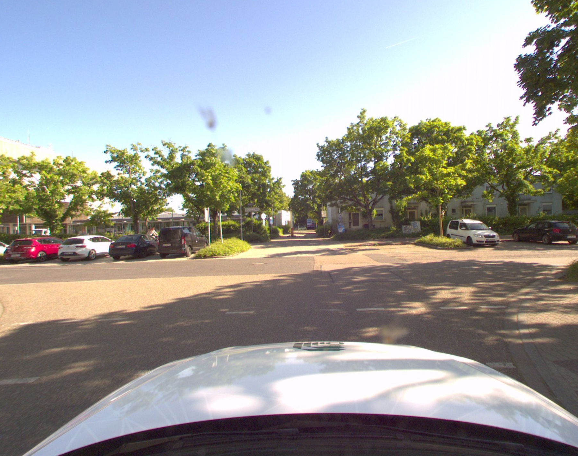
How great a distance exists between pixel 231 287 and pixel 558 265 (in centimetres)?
996

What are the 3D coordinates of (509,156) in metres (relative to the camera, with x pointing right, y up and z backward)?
(16.59, 5.32, -22.10)

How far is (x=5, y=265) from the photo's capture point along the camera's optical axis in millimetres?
18948

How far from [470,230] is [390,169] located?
27.2 feet

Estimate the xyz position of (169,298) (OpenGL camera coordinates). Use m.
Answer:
(-2.63, -1.55, -7.28)

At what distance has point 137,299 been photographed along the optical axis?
724 centimetres

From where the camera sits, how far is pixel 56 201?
32.9 metres

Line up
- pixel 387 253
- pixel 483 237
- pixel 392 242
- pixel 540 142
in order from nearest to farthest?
1. pixel 387 253
2. pixel 483 237
3. pixel 392 242
4. pixel 540 142

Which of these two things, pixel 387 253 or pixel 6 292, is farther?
pixel 387 253

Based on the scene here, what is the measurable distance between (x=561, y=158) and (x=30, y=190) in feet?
151

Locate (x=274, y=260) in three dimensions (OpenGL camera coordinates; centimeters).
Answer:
(-56, -145, -1427)

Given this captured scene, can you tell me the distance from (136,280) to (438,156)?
55.3 feet

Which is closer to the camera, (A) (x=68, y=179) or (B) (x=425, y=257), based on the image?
(B) (x=425, y=257)

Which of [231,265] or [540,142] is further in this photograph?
[540,142]

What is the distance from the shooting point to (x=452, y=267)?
967cm

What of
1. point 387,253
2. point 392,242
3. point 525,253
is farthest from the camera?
point 392,242

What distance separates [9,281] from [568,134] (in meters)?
21.4

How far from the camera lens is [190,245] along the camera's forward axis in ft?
63.9

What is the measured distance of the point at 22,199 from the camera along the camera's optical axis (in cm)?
2684

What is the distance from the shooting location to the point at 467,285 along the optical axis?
699 centimetres

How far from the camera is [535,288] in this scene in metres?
6.44

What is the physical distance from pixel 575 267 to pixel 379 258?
6.61m

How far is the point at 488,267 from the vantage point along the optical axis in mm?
9286
